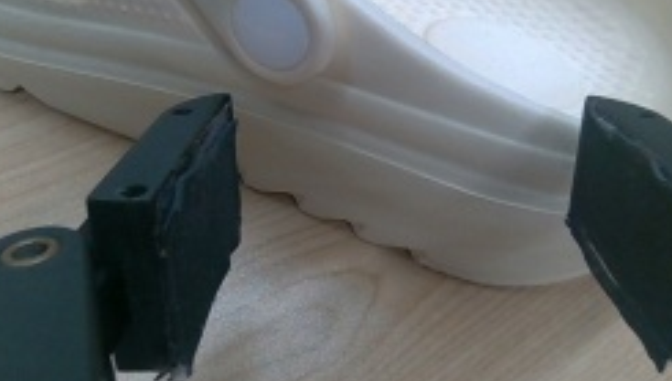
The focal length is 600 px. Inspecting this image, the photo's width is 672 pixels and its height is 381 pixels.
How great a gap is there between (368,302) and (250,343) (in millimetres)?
28

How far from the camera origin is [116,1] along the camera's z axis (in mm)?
121

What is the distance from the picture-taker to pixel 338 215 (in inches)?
5.69

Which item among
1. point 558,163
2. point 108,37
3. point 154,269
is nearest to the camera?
point 154,269

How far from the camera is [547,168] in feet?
0.332

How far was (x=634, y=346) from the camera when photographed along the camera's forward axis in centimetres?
14.3

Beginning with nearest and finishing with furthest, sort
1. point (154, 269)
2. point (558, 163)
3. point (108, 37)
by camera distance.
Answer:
point (154, 269)
point (558, 163)
point (108, 37)

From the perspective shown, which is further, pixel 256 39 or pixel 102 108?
pixel 102 108

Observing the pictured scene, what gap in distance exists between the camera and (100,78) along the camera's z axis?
5.21 inches

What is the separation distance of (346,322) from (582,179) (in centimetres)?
6.5

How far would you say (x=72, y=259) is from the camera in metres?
0.072

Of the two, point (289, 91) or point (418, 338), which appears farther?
point (418, 338)

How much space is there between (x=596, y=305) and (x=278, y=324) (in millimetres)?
79

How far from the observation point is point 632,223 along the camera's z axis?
0.085 m

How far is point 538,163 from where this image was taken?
10.1 cm

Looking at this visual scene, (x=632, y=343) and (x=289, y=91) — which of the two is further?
(x=632, y=343)

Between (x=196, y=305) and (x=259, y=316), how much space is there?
51 millimetres

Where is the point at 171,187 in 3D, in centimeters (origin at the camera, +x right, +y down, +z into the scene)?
(-2.1, 0.0, 7.8)

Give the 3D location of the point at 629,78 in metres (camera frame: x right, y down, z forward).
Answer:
(0.075, -0.029, 0.145)

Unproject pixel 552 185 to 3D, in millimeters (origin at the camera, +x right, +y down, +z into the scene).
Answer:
(39, -1, 105)

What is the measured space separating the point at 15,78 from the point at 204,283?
92 mm

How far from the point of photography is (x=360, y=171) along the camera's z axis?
12.8 centimetres

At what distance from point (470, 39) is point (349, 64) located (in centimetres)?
6.9
